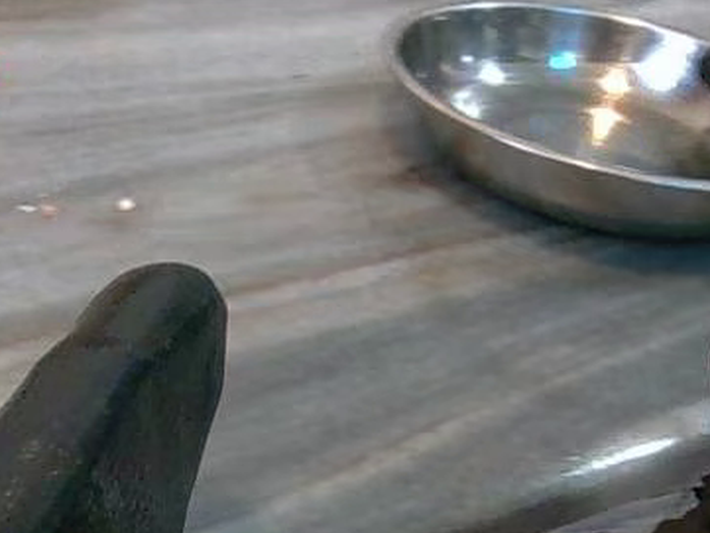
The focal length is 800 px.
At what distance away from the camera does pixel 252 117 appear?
0.275 meters

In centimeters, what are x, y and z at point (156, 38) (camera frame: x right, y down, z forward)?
(-7.6, -8.9, 31.9)

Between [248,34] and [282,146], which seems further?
[248,34]

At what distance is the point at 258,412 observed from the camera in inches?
6.52

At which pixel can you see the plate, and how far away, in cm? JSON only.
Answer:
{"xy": [618, 120], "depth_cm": 29.8}

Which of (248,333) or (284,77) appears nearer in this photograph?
(248,333)

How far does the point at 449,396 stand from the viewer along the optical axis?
0.176 m

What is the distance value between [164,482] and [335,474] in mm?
79

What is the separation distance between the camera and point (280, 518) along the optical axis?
0.146 m

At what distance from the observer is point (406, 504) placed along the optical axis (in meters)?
0.152

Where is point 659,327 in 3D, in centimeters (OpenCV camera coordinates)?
(8.1, 1.6, 20.7)

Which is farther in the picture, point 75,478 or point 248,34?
point 248,34

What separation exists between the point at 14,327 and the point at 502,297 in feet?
0.379

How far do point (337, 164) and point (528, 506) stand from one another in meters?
0.132

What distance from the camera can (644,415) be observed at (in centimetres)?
17.9

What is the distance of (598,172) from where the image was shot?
216mm

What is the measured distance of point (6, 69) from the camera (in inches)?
11.02

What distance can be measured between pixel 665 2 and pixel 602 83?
0.701 feet
